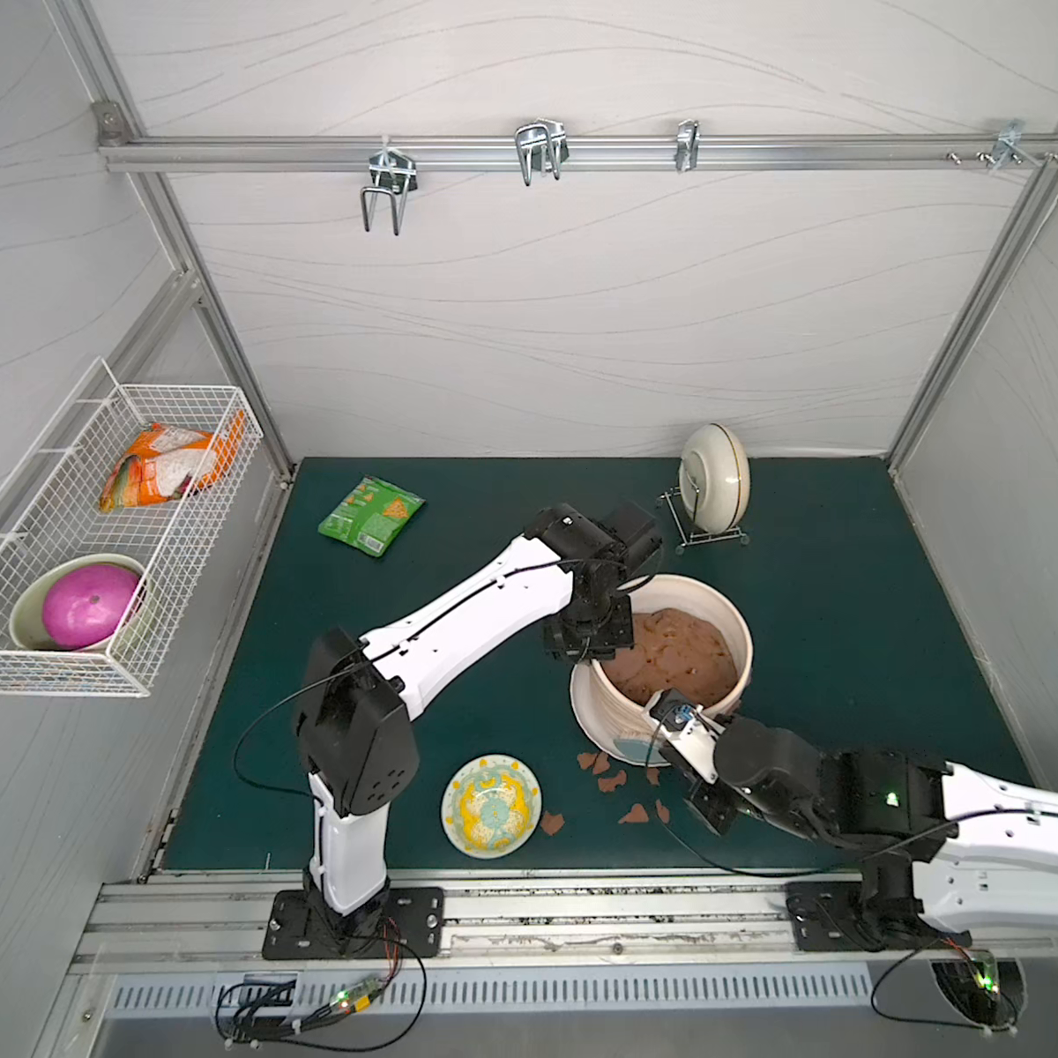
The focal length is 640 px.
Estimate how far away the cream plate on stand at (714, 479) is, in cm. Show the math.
Actual size: about 17.7 cm
Edges: (714, 423), (714, 535)
Apparent size = 535 - 423 = 112 px
Depth = focal length * actual size / apparent size = 640 * 17.7 / 112 = 101.1 cm
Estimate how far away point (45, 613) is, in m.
0.580
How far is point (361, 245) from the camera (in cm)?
94.4
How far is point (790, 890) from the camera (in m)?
0.771
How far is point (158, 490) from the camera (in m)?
0.725
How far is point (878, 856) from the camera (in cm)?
49.5
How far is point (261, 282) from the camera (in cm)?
98.8
